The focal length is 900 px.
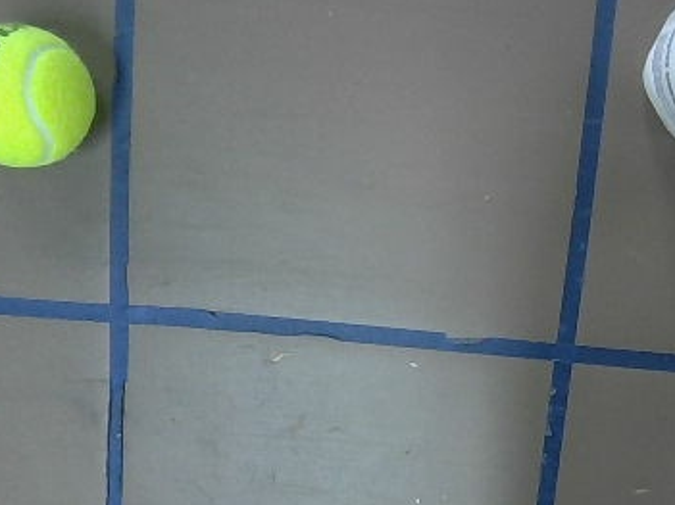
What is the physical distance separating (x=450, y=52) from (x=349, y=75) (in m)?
0.053

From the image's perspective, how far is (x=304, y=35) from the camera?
0.467 m

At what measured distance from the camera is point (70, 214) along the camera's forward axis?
0.497 m

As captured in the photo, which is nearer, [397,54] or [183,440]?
[397,54]

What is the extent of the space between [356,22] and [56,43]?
0.142m

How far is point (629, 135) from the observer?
1.466 feet

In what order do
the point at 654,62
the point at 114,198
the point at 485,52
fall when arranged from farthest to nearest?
1. the point at 114,198
2. the point at 485,52
3. the point at 654,62

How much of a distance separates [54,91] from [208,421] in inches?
7.32

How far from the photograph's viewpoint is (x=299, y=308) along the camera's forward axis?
0.484 meters

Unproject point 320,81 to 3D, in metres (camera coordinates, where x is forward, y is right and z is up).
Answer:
(0.469, -0.008, 0.086)

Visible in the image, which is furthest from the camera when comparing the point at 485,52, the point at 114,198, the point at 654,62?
the point at 114,198

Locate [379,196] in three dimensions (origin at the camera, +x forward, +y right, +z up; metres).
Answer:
(0.471, 0.022, 0.029)

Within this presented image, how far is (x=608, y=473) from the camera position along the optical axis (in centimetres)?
46.8

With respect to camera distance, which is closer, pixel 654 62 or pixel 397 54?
pixel 654 62

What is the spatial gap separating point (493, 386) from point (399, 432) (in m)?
0.058

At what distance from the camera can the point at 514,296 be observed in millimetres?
465

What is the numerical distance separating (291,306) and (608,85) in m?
0.200

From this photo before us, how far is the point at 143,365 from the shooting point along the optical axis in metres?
0.501

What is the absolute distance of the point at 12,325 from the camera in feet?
1.673

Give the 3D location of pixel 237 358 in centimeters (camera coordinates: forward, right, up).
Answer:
(49.3, -5.3, -5.7)

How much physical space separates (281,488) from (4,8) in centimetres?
28.7

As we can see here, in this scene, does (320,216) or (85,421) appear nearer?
(320,216)

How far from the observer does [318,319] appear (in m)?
0.483
